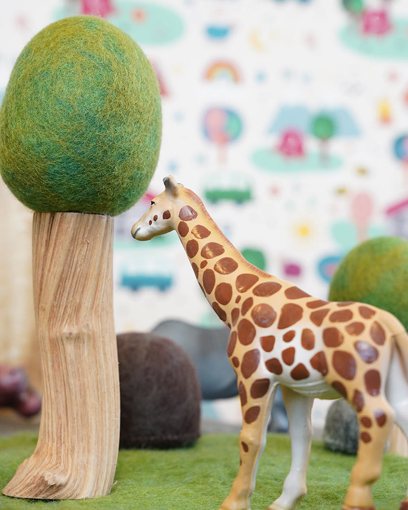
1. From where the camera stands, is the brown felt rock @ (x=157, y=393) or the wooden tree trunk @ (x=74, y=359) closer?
The wooden tree trunk
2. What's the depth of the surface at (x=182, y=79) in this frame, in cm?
74.6 cm
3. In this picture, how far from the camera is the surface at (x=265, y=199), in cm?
74.8 cm
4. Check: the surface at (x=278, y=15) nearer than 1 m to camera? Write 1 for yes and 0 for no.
1
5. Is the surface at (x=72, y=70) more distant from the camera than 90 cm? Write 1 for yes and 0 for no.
0
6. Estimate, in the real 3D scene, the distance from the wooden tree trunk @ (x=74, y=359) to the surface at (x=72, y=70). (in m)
0.134 m
